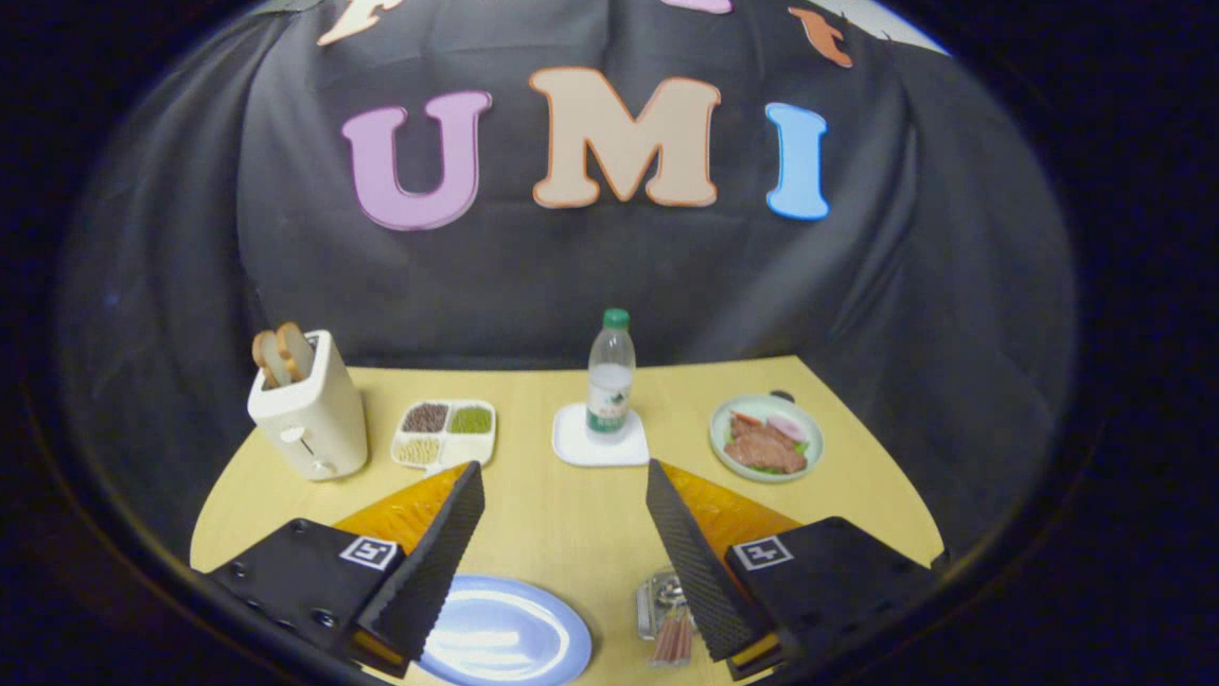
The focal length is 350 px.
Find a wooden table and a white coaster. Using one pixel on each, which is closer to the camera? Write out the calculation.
Wooden table: at (570, 530), depth ≈ 34.1 cm
White coaster: at (598, 453), depth ≈ 45.7 cm
Depths: 34.1 < 45.7
Answer: wooden table
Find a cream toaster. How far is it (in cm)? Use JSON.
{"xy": [307, 419], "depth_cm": 30.5}
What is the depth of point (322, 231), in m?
0.528
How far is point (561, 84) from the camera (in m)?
0.435
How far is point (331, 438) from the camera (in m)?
0.338
